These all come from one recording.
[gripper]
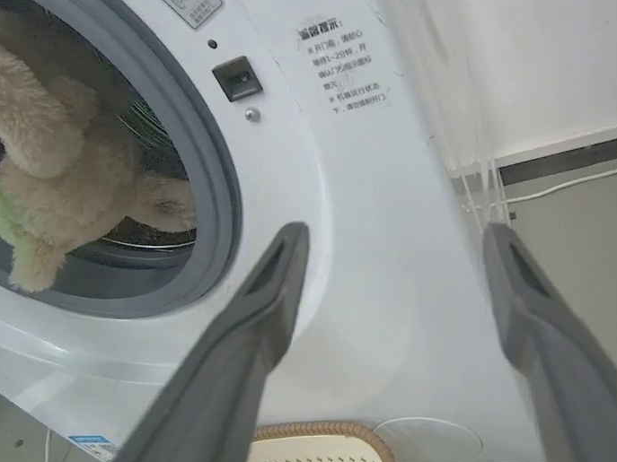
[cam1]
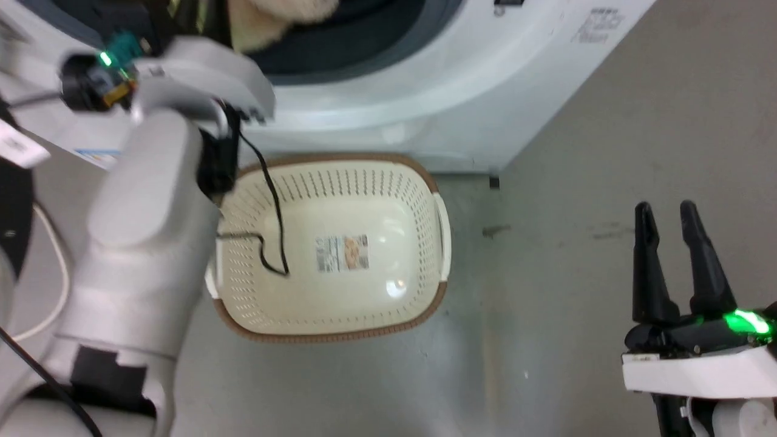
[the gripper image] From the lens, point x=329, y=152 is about 251 millimeters away.
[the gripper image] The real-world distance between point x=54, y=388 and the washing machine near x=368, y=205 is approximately 478 millimeters.
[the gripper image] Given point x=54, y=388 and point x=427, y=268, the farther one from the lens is point x=54, y=388.
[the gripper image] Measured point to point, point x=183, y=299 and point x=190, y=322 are 32 millimeters apart.
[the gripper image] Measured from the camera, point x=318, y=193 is 294 millimeters away.
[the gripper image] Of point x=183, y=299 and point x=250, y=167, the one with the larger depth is point x=183, y=299.
